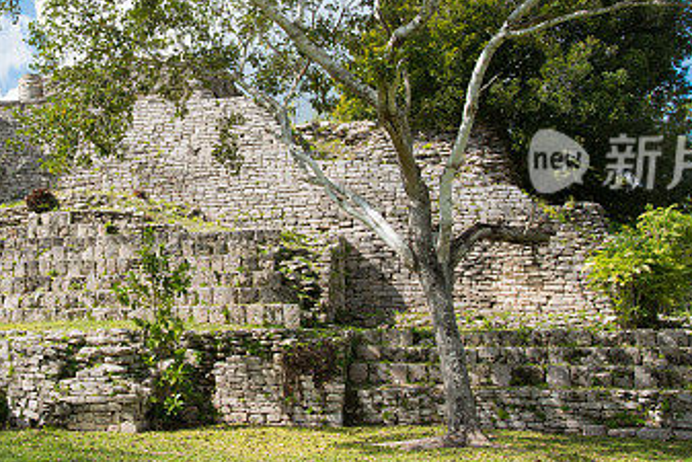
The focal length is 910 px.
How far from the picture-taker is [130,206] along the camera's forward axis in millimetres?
17771

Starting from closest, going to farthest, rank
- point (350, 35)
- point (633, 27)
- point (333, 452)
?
point (333, 452)
point (350, 35)
point (633, 27)

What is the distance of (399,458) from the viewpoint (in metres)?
8.89

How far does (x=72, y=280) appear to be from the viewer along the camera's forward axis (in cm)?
1372

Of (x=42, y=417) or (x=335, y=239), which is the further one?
(x=335, y=239)

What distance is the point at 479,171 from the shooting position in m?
17.2

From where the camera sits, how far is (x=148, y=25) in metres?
10.5

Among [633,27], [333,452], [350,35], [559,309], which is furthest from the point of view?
[633,27]

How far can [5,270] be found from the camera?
14.4 meters

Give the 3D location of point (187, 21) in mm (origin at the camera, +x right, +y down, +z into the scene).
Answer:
(-1897, -2531, 10762)

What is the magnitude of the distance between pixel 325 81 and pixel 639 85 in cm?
1048

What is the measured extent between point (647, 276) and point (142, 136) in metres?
10.5

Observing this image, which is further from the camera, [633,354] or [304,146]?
[304,146]

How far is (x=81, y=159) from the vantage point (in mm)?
10661

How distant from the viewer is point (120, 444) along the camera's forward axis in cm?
908

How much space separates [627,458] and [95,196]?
12260 mm

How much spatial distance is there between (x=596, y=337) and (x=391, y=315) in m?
4.96

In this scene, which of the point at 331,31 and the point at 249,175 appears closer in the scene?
the point at 331,31

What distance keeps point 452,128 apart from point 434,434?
967 centimetres

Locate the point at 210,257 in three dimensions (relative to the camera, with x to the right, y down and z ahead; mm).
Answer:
(-1977, 389, 13215)

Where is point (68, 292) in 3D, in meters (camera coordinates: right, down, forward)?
(-4.23, 0.96, 13.60)

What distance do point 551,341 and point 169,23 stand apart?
234 inches

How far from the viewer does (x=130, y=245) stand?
13861 millimetres
